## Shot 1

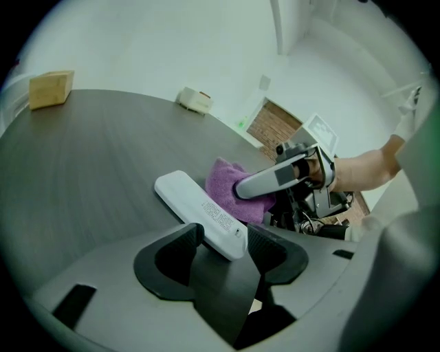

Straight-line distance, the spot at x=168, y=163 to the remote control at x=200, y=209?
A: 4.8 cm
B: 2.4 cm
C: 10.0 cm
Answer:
C
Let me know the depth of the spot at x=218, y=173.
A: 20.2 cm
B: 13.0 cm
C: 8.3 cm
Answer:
B
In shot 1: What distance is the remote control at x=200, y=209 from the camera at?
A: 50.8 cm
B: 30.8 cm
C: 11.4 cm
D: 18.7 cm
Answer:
C
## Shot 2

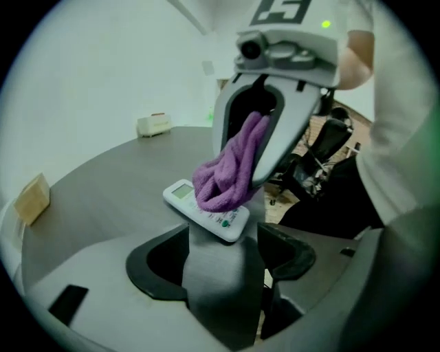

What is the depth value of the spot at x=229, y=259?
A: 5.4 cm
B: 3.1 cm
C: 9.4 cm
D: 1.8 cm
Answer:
C
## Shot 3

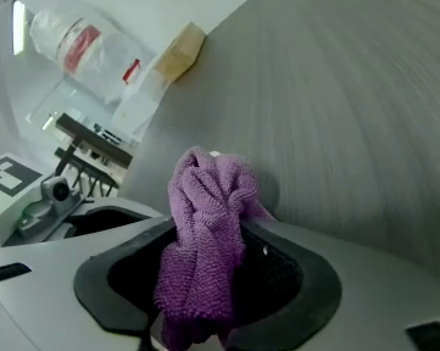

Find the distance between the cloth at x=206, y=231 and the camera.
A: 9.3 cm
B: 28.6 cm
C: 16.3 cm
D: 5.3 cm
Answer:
A
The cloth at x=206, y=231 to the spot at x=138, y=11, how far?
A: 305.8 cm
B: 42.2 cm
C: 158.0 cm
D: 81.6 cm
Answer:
D
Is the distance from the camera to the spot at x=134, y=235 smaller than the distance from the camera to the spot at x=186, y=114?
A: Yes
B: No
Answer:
A
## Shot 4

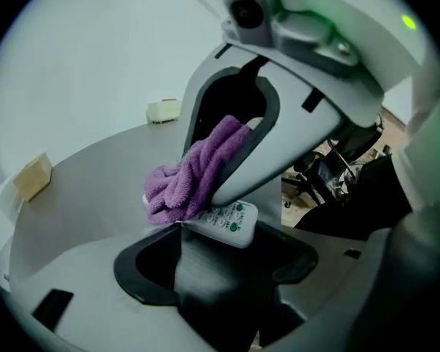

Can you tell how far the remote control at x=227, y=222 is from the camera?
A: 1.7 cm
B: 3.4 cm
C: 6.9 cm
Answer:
C
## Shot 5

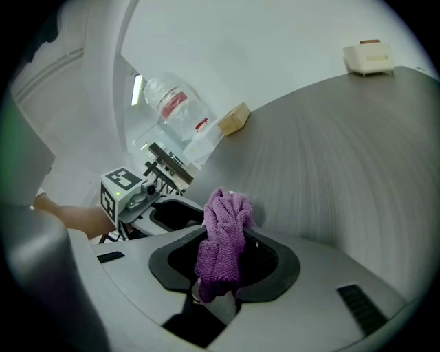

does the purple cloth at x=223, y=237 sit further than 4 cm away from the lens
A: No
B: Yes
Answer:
B
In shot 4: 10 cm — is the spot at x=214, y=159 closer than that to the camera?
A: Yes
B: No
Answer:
A
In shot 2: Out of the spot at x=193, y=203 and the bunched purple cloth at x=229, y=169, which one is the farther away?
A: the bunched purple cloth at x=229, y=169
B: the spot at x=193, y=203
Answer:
B
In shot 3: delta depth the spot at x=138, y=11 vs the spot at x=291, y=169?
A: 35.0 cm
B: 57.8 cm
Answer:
A
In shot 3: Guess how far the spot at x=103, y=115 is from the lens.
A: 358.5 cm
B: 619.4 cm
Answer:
A
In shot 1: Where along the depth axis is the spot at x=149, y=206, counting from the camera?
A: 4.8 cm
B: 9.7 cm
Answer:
B
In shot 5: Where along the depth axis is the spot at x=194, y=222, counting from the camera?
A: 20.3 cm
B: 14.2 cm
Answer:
A
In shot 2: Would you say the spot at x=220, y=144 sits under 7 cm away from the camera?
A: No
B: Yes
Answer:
A
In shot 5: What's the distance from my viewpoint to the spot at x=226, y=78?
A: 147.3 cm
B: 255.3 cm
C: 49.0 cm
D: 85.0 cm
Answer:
C
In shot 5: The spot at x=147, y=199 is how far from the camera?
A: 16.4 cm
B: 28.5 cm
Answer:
A
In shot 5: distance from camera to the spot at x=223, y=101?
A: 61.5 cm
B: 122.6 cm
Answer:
A
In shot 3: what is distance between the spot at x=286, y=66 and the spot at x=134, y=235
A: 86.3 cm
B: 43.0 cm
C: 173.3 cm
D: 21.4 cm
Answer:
D
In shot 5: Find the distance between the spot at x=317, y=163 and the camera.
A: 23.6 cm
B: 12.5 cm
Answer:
B
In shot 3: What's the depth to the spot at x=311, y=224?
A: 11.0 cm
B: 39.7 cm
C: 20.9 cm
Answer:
A
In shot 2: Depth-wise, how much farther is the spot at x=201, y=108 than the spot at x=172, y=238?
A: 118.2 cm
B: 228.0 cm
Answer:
A
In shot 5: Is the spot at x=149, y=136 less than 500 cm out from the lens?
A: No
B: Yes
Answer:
B
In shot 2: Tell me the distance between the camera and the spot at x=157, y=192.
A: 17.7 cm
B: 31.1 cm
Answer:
A
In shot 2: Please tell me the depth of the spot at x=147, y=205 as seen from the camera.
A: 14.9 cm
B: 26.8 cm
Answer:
A
